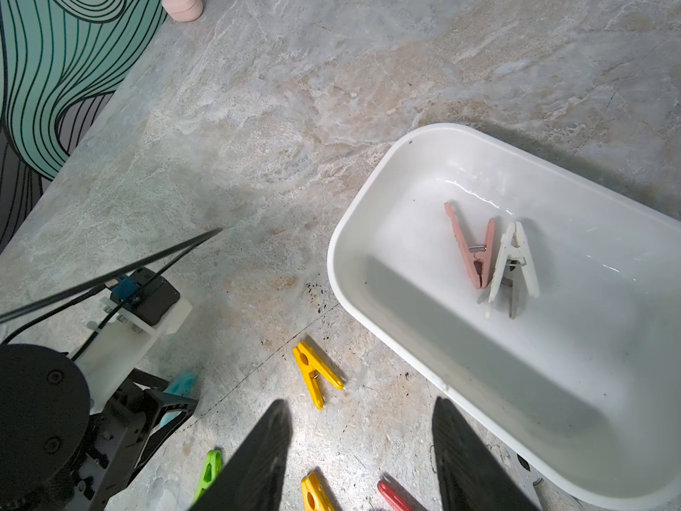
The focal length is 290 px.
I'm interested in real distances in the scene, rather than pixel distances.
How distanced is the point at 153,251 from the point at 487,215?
1.244ft

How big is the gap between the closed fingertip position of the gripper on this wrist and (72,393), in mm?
158

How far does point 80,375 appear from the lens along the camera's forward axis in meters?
0.159

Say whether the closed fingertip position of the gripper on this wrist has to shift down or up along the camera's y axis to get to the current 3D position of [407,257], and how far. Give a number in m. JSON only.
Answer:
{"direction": "up", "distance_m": 0.048}

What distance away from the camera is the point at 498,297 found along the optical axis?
24.1 cm

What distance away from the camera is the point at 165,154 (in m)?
0.398

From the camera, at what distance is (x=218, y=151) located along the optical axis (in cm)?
37.3

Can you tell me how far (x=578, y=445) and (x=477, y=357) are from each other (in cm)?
8.0

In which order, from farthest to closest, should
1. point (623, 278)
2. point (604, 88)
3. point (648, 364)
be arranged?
point (604, 88) > point (623, 278) > point (648, 364)

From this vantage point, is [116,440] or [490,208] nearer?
[116,440]

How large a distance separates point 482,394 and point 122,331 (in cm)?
27.4

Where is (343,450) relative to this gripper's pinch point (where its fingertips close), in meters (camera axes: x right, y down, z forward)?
(-0.002, 0.106, 0.153)

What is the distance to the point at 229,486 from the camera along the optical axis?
0.209 feet

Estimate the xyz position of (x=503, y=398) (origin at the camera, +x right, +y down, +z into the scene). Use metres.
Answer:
(0.130, 0.105, 0.222)

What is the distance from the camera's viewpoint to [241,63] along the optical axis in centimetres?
40.2

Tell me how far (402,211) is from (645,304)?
0.660ft

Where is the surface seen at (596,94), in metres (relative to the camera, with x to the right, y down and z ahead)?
(0.245, -0.144, 0.261)

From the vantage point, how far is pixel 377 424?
24.6 centimetres

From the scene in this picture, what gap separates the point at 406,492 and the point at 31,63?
0.686m

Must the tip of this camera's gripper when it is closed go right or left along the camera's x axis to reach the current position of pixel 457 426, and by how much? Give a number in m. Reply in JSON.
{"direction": "right", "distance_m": 0.027}

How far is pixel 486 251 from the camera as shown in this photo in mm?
245

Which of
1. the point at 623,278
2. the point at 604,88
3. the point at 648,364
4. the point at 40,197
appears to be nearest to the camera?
the point at 648,364

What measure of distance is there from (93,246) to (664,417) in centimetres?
57.7

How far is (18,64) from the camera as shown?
1.383 ft

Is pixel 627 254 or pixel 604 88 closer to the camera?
pixel 627 254

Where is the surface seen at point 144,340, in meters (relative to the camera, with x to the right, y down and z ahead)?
(-0.146, 0.059, 0.223)
